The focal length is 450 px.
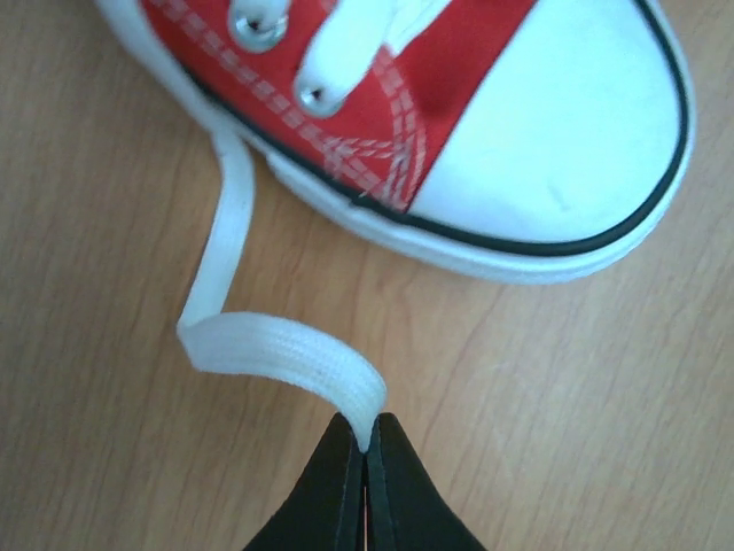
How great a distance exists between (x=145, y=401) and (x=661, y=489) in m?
0.166

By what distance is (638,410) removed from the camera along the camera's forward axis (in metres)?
0.139

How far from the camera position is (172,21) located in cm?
8.4

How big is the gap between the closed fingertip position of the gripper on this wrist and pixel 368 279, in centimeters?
5.2

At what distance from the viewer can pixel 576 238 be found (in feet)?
0.295

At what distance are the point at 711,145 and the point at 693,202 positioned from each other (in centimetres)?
1.7

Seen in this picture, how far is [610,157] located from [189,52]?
86mm

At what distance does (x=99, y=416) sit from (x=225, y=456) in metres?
0.041

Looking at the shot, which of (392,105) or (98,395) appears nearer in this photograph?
(392,105)

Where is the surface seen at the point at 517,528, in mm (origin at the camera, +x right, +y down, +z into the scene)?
(50, 81, 143)

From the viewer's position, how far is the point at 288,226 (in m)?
0.133

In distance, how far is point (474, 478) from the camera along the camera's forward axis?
0.463ft

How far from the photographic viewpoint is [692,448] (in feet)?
0.462

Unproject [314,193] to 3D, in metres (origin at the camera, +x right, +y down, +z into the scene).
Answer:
(-0.011, -0.020, 0.105)

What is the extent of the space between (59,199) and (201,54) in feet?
0.252

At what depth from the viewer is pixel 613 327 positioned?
0.137 meters

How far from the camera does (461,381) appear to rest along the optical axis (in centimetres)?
13.8

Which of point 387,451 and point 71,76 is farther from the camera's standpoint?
point 71,76

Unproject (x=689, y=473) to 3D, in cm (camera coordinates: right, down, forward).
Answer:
(10.4, 6.2, 14.2)

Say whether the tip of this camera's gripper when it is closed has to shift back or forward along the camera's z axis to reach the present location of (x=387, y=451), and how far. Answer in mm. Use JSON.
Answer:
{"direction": "back", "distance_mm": 22}

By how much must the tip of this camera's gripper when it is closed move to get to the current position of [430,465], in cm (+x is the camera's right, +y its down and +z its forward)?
(2.1, 2.5, 4.6)

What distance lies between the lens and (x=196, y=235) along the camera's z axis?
13.3 cm

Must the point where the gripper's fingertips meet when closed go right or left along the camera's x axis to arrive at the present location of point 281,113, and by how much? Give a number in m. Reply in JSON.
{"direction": "left", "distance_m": 0.017}

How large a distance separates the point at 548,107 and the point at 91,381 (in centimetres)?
14.6
